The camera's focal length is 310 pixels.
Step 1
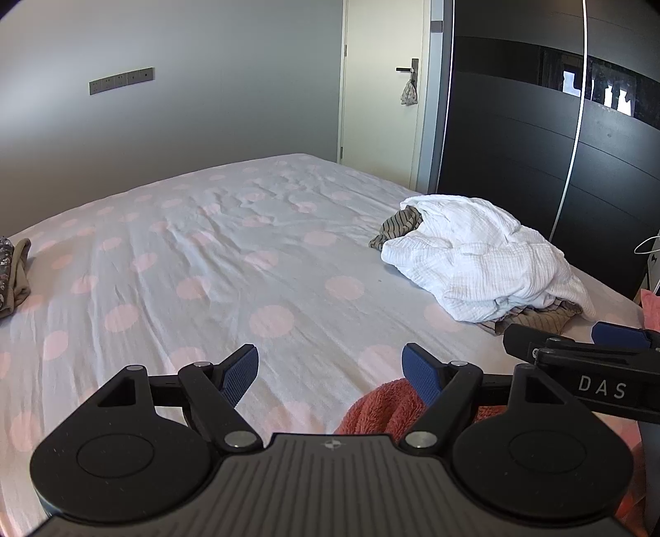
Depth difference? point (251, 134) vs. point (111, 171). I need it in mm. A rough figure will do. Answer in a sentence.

The front-to-back separation from point (111, 171) back to point (251, 134) is 488 millimeters.

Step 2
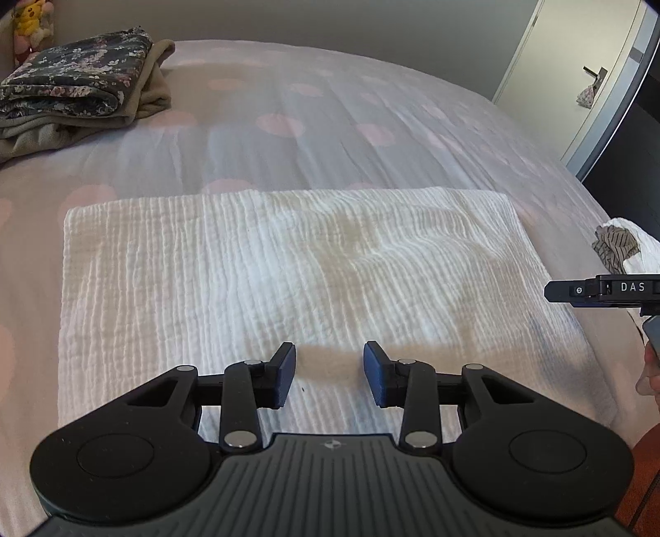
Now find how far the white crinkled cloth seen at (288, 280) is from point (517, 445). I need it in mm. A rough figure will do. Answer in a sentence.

The distance of point (517, 445) from the white crinkled cloth seen at (288, 280) is about 165 millimeters.

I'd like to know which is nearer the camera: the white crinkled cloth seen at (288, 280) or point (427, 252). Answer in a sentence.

In the comparison between the white crinkled cloth seen at (288, 280) and point (427, 252), the closer to the camera is the white crinkled cloth seen at (288, 280).

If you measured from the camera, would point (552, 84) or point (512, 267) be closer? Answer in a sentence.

Between point (552, 84) and point (512, 267), the one that comes first in depth is point (512, 267).

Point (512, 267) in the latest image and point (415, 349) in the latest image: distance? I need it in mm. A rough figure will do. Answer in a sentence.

Taking depth into account, point (512, 267) in the latest image and point (415, 349) in the latest image are 179 millimeters apart.

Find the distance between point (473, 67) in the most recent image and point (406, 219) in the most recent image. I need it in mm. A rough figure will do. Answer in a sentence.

The straight-line distance between point (473, 67) in the most recent image and point (406, 219) in the most recent image is 2194 millimeters.

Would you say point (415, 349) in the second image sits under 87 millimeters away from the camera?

No.

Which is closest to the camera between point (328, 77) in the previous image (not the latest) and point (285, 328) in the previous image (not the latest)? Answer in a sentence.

In the comparison between point (328, 77) in the previous image (not the latest) and point (285, 328) in the previous image (not the latest), the closer to the camera is point (285, 328) in the previous image (not the latest).

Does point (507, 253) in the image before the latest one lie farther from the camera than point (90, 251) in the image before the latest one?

No.

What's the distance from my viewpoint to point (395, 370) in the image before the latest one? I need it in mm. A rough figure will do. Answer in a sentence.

The distance between the lens and point (395, 370) in the image before the latest one is 404 millimeters.

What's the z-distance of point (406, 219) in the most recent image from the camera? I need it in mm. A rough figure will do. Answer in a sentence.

The range from the camera to point (406, 219) in the most recent image is 272 millimeters.

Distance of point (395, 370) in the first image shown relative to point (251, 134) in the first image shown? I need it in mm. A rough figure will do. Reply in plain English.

Straight-line distance, point (251, 134) in the first image shown to point (395, 370) in the first image shown: 2063 millimeters.

